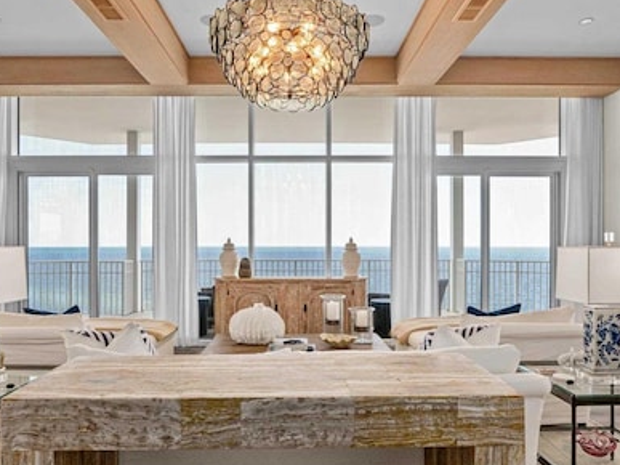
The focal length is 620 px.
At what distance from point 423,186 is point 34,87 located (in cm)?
437

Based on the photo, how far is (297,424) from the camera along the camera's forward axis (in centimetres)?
151

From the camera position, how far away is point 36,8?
193 inches

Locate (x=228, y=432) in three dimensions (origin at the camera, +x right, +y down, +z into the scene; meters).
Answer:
(-0.20, 0.49, 1.50)

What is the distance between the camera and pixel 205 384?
1648 mm

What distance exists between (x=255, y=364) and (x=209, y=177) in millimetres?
5783

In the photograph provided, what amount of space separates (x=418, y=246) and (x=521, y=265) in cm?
159

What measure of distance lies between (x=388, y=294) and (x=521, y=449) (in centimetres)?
607

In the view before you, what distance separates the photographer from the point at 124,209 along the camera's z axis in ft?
24.5

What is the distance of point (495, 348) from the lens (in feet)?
8.43

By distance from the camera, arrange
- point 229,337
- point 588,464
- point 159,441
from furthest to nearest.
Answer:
point 229,337
point 588,464
point 159,441

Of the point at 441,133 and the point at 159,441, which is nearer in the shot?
the point at 159,441

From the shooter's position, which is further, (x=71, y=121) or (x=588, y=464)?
(x=71, y=121)

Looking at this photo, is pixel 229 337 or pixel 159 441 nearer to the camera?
pixel 159 441

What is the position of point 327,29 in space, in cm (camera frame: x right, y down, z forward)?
(10, -112, 347)

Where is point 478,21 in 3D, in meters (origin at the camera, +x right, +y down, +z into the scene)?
(1.23, -1.54, 4.61)

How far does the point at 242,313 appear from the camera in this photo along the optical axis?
464 centimetres

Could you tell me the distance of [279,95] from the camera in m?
3.80

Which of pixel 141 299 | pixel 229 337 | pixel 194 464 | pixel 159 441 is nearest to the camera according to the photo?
pixel 159 441

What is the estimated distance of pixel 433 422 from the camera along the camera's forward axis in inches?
60.5

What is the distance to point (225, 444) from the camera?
1.51 m

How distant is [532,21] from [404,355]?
164 inches

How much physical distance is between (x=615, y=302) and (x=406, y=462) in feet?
4.36
